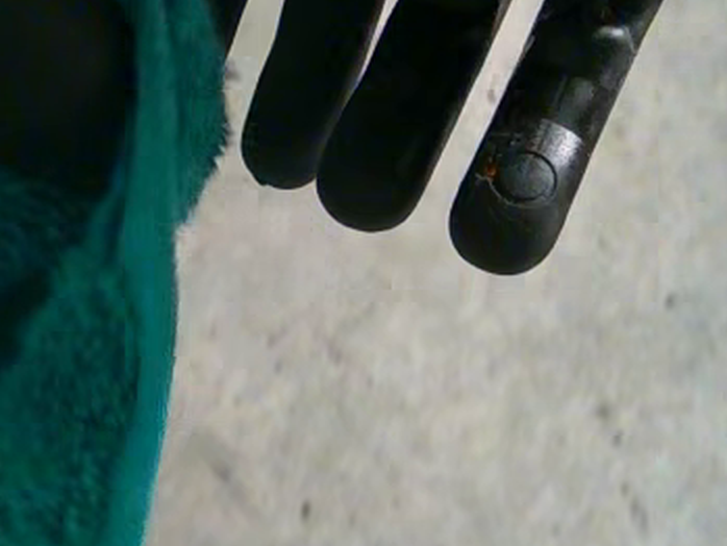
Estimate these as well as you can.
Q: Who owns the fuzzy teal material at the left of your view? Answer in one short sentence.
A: I can't tell from the photo who owns it.
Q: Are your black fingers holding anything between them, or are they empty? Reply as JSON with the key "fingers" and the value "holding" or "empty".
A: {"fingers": "empty"}
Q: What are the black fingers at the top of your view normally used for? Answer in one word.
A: Gripping
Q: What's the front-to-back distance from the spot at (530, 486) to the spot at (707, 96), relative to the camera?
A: around 20.0 cm
